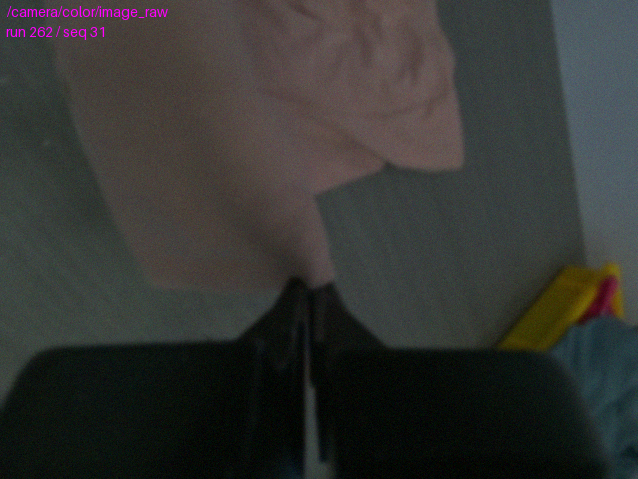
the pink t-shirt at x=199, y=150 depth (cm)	14.5
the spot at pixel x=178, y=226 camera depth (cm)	16.5
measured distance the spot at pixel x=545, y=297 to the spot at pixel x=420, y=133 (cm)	33.5
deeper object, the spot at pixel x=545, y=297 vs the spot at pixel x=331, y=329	spot at pixel x=545, y=297
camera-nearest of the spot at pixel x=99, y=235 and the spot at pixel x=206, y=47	spot at pixel x=206, y=47
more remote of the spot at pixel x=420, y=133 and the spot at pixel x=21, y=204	spot at pixel x=420, y=133
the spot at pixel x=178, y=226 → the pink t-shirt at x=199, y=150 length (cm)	3.7
